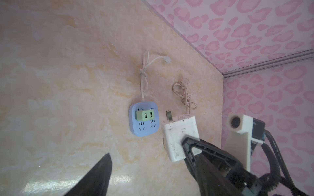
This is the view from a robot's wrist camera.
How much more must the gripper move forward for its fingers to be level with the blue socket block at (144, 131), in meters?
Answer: About 0.199 m.
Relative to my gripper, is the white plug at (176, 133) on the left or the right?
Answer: Right.
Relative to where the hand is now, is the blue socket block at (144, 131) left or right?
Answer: Left.
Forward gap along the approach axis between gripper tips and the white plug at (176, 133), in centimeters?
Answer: About 6.5 cm.
